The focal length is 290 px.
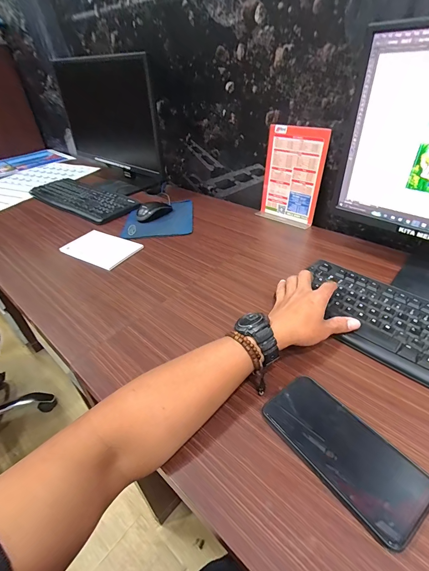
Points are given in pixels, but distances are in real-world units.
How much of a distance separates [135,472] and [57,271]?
1.825ft

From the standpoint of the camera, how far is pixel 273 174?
745 millimetres

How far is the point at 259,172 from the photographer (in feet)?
2.62

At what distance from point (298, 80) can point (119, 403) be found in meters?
0.70

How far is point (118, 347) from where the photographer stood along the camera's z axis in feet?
1.47

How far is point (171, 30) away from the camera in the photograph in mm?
785

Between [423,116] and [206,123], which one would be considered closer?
[423,116]

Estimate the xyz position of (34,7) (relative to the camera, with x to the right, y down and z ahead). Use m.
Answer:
(-0.710, -1.098, 1.162)

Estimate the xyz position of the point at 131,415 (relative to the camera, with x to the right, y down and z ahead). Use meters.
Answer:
(-0.081, 0.127, 0.288)

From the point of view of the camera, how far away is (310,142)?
66.1cm

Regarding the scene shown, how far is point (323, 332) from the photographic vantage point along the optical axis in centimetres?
39.0

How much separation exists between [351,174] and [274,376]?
39.7cm

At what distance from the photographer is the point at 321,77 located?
23.12 inches

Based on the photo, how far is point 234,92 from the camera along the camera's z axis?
2.412 feet

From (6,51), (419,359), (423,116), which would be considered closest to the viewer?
(419,359)

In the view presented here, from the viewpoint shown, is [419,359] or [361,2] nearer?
[419,359]

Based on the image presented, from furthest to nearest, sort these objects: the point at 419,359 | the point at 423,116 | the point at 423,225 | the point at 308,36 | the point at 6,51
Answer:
1. the point at 6,51
2. the point at 308,36
3. the point at 423,225
4. the point at 423,116
5. the point at 419,359

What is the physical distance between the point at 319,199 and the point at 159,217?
1.366 feet

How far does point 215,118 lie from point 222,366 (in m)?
0.72

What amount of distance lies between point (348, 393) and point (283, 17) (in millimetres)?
701

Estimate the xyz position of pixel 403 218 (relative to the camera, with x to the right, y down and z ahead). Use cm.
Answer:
(32.8, -11.6, 51.1)

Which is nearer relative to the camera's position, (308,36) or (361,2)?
(361,2)

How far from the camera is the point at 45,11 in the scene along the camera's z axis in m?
1.07
